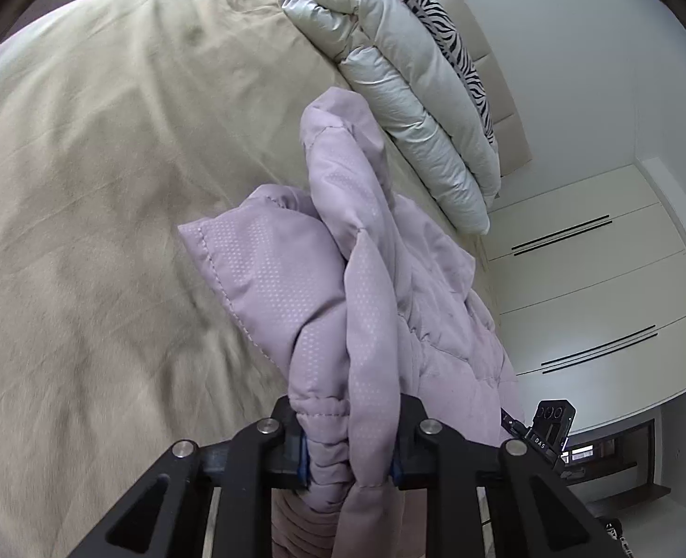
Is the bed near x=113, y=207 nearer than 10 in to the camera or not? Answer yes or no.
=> yes
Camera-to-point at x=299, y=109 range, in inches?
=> approximately 13.4 in
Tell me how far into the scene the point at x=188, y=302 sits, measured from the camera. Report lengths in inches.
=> approximately 5.0 in
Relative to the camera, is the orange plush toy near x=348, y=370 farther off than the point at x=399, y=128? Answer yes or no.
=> orange plush toy not visible
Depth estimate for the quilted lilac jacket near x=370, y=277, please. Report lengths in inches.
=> approximately 4.1 in
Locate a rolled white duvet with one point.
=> x=403, y=95
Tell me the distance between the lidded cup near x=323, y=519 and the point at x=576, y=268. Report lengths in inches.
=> not visible
